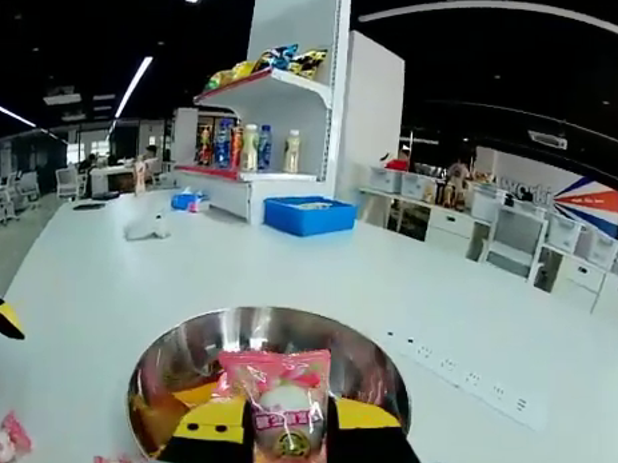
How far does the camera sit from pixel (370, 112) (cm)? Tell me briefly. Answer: The estimated depth of pixel (370, 112) from the camera is 286.1 cm.
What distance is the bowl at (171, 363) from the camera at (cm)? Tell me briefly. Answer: The camera is separated from the bowl at (171, 363) by 19.5 cm.
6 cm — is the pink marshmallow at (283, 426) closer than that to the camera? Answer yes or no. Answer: no
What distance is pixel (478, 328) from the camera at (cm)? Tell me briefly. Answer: The camera is separated from pixel (478, 328) by 41.7 cm.
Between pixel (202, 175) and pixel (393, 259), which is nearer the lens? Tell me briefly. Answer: Between pixel (393, 259) and pixel (202, 175), the one closer to the camera is pixel (393, 259).
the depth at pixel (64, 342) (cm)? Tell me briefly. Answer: The distance between the lens and pixel (64, 342) is 25.3 cm.
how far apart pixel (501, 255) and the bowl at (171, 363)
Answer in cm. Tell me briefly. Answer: Measured in 3D, the distance from pixel (501, 255) to the bowl at (171, 363) is 221.0 cm.
